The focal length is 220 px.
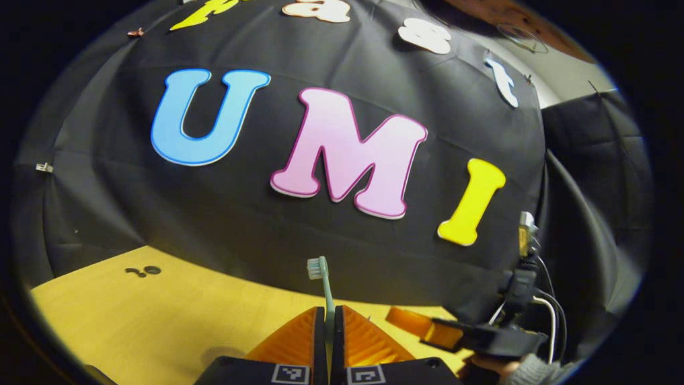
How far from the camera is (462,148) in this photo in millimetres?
575

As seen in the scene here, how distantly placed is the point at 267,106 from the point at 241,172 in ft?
0.655

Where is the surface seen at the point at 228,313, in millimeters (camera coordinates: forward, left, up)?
(375, 266, -313)

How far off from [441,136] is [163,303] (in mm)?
874

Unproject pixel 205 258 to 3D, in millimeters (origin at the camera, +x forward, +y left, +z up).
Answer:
(537, 422, -221)

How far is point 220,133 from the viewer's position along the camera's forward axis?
0.456m

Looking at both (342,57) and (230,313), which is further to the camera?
(342,57)

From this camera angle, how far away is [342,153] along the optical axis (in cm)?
52.3

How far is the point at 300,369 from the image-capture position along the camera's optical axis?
54 millimetres

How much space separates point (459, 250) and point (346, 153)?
505mm

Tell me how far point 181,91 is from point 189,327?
2.168 feet

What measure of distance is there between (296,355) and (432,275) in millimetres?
678

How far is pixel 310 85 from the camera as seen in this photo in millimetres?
486

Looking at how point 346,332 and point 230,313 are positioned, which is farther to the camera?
point 230,313

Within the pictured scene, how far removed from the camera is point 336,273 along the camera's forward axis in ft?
1.882

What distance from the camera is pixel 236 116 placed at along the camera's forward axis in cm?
45.7

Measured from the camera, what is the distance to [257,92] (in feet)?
1.517

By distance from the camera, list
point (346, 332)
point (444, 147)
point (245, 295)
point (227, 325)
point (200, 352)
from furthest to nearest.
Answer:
point (444, 147)
point (245, 295)
point (227, 325)
point (200, 352)
point (346, 332)

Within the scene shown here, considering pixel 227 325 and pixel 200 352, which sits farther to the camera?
pixel 227 325

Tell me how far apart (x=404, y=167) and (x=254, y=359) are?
0.556 meters

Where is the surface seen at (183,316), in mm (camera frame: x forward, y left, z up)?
(288, 338, -287)

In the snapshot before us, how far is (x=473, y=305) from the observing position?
0.665 m

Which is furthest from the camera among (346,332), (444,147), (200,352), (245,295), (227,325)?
(444,147)
